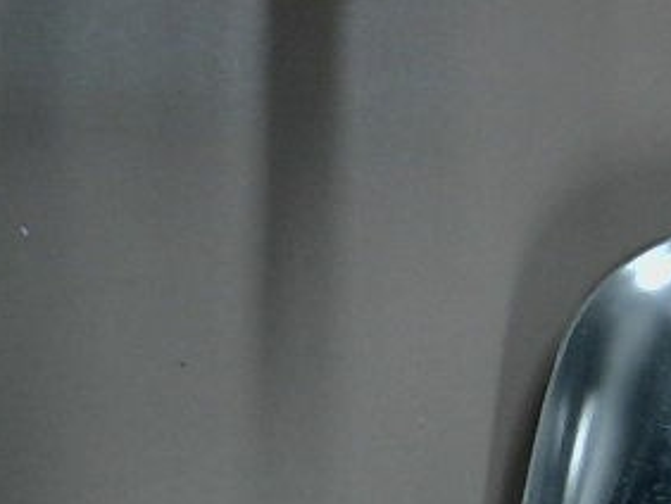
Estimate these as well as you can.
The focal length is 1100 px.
**Question:** Does pixel (258, 51) lie beyond 20 centimeters of the camera? (Y/N)
**Answer:** Y

**Question:** What distance is pixel (79, 74) from the camera at? Measure in centimeters. A rough figure will do. Answer in a sentence.
**Answer:** From where the picture was taken, pixel (79, 74) is about 35 centimeters away.

**Question:** Check whether the distance from the camera to pixel (458, 402) exceeds 20 centimeters. (Y/N)
**Answer:** Y

